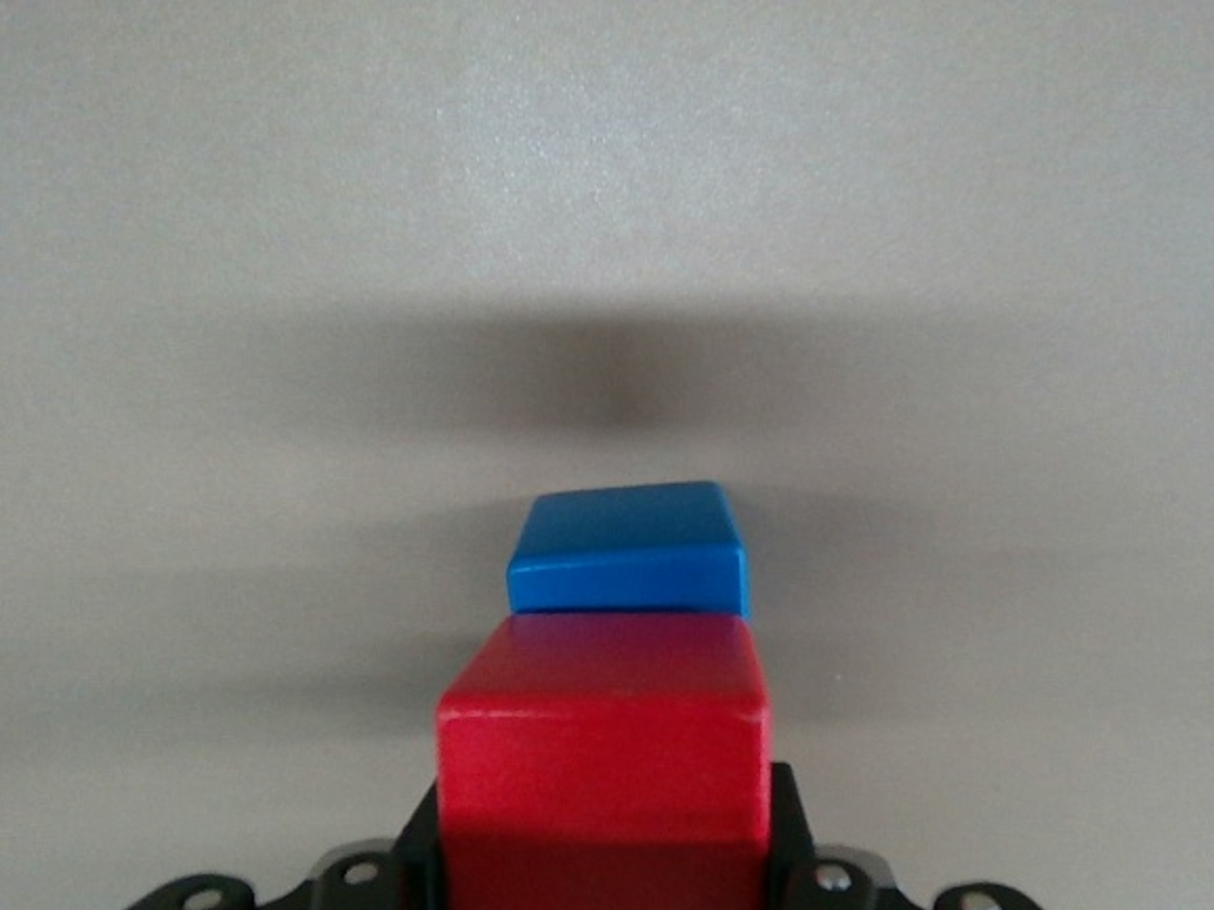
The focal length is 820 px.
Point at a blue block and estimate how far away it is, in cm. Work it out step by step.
Location: (656, 547)
Opposite edges: (520, 545), (745, 549)
Span in the image = √((745 - 520)² + (549 - 545)²) = 225 px
Actual span ≈ 4.9 cm
Distance = focal length × actual span / span in the image = 820 × 4.9 / 225 = 17.9 cm
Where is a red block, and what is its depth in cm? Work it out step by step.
Location: (603, 736)
Opposite edges: (440, 805), (767, 805)
Span in the image = 767 - 440 = 327 px
Actual span ≈ 5.0 cm
Distance = focal length × actual span / span in the image = 820 × 5.0 / 327 = 12.5 cm
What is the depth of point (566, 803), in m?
0.12
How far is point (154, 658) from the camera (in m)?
0.22
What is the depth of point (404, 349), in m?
0.20
